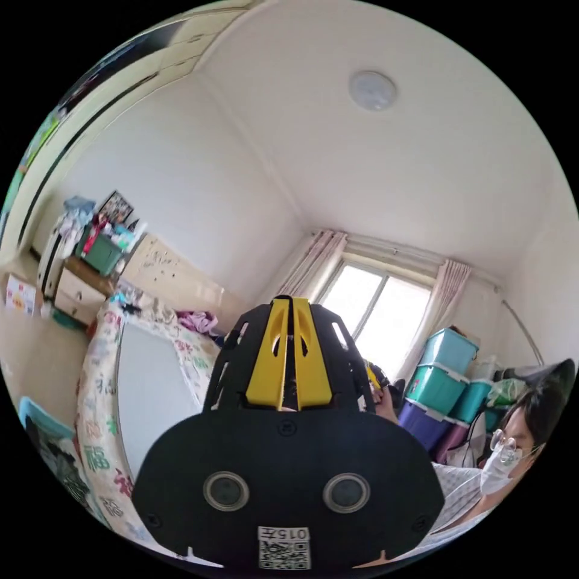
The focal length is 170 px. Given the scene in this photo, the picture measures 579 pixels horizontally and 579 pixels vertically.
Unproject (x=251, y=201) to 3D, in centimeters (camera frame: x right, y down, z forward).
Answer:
(-58.3, -135.8, 220.3)

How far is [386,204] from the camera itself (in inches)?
67.95

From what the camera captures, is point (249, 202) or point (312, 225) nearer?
point (249, 202)

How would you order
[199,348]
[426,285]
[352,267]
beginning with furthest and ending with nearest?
[352,267] → [426,285] → [199,348]

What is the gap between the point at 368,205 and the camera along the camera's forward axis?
1919 millimetres

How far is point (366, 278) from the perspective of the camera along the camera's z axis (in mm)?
2549

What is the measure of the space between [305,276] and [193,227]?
68.70 inches

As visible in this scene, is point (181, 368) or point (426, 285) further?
point (426, 285)

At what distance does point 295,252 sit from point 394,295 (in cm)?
185.2

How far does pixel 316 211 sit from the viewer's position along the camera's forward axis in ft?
8.622

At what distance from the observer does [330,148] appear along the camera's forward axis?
1395mm

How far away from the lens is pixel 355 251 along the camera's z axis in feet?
8.529

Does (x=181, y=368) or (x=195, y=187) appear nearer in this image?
(x=181, y=368)

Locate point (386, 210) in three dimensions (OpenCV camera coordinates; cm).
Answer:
(120.5, -106.6, 180.1)

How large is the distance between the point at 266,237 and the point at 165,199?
1.603 meters

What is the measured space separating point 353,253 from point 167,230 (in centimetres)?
265.9

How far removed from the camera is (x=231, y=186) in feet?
6.260

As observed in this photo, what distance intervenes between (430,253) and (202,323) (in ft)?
10.658

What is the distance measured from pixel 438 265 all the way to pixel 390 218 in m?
0.969

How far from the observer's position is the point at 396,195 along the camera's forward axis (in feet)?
4.951

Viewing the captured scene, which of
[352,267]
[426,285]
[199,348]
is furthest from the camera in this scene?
[352,267]

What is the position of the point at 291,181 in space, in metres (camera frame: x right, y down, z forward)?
(-0.006, -1.700, 2.210)

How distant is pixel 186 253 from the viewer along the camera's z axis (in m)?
1.838
